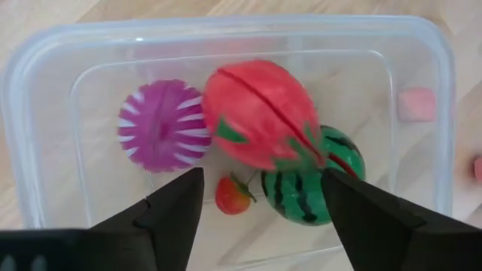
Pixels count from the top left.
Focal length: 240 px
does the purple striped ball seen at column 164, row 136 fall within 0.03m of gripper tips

Nope

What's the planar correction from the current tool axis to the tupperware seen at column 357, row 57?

Right by 0.078m / up by 0.049m

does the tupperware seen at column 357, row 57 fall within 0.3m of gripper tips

Yep

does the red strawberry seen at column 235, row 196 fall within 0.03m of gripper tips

Nope

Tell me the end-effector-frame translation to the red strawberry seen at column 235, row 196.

Left by 0.016m / down by 0.041m / forward by 0.049m

